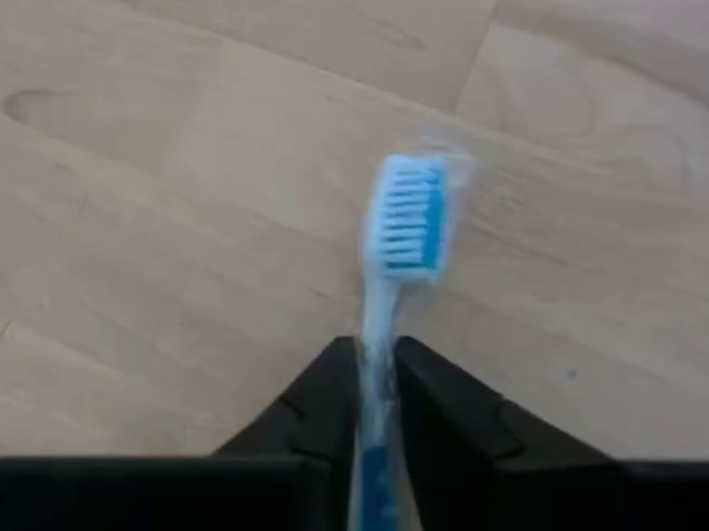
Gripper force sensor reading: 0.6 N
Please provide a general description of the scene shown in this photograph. A blue and white toothbrush in clear plastic wrapping is positioned between the two black fingers of a gripper. Beneath it is a light-coloured wooden surface with visible grain and seams.
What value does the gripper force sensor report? 0.6 N
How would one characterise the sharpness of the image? Somewhat blurry
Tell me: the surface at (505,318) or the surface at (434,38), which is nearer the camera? The surface at (505,318) is the nearer one.
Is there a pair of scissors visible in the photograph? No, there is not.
